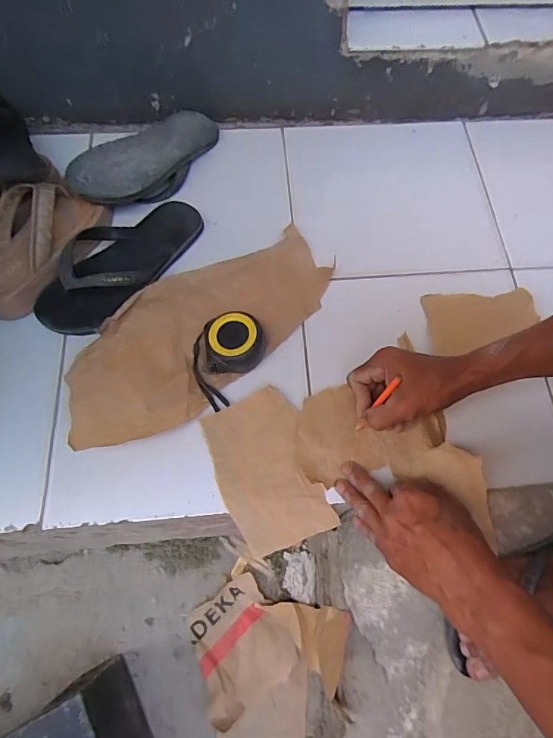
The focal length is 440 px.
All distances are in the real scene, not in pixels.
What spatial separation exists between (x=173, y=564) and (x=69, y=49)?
0.714 metres

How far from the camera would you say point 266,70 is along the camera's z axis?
0.667m

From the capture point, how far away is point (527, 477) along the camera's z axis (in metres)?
0.484

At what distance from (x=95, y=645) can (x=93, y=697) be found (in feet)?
0.395

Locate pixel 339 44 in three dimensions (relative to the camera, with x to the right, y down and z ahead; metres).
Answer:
(0.092, -0.454, 0.640)

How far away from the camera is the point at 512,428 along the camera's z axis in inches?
20.40

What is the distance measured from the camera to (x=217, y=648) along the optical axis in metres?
0.582

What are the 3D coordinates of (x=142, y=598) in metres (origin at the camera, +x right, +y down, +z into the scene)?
(-0.187, 0.325, 0.616)

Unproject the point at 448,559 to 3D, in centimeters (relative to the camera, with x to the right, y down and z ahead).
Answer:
(14.7, 16.3, 35.4)

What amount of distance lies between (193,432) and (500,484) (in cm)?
36.3

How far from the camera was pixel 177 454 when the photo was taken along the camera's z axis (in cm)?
51.7

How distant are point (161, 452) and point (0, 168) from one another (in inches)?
14.92

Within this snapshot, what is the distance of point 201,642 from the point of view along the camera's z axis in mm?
589

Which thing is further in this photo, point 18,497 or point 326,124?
point 326,124

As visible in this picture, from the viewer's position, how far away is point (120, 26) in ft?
2.019

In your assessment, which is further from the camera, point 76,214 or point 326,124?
point 326,124

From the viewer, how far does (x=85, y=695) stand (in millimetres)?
474

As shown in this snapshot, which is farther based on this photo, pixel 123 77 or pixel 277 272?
pixel 123 77

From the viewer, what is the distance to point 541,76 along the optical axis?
68.1 cm

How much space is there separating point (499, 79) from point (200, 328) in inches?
23.91

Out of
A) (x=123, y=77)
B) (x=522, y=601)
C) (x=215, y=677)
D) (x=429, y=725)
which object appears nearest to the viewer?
(x=522, y=601)

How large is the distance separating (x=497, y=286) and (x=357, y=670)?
0.524 m

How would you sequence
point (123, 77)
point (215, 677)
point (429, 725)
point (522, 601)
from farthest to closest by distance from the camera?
point (123, 77) > point (215, 677) > point (429, 725) > point (522, 601)
